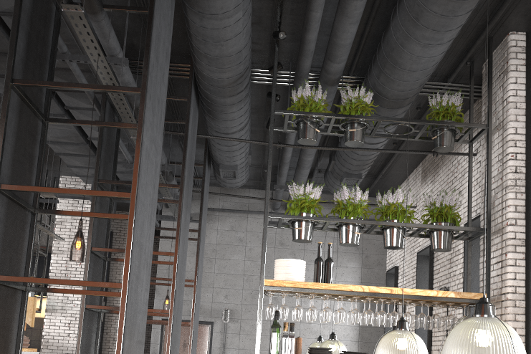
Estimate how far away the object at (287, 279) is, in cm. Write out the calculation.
Edges: (273, 278), (305, 278)
True span: about 33.3 cm
Span in pixels = 305 - 273 = 32 px
Focal length: about 640 px
Depth = focal length * true span / span in pixels = 640 * 33.3 / 32 = 666.0 cm
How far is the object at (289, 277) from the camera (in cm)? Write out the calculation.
Edges: (273, 277), (305, 278)
True span: about 33.6 cm
Span in pixels = sqrt((305 - 273)^2 + (278 - 277)^2) = 32 px
Depth = focal length * true span / span in pixels = 640 * 33.6 / 32 = 672.0 cm
